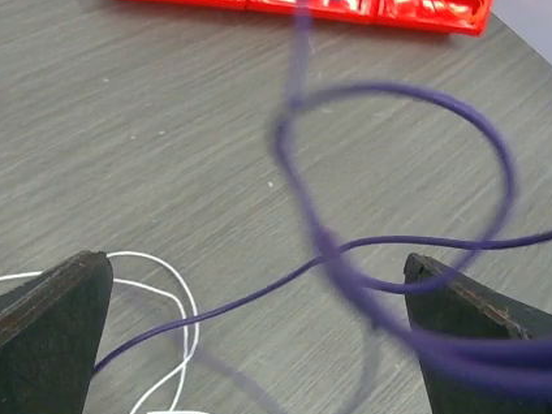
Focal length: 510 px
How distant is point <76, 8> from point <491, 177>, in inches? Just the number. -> 15.1
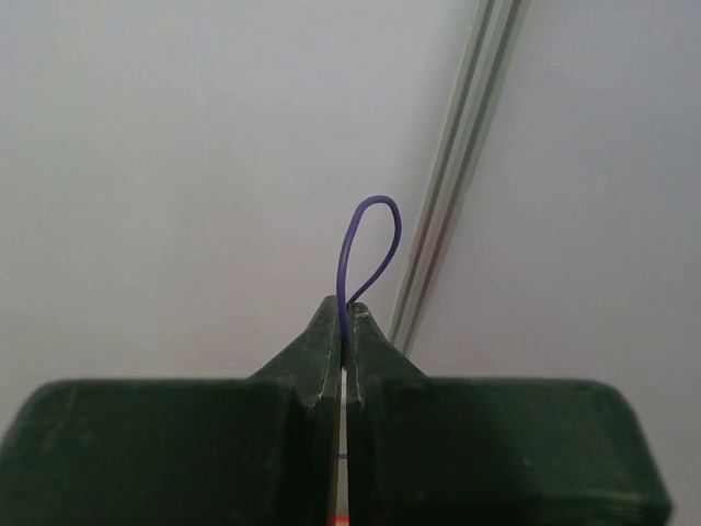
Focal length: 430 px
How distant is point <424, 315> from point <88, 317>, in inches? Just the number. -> 15.5
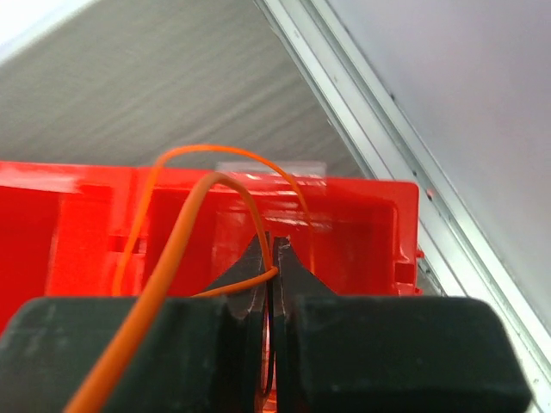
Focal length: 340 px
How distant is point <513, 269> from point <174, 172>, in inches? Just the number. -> 8.6
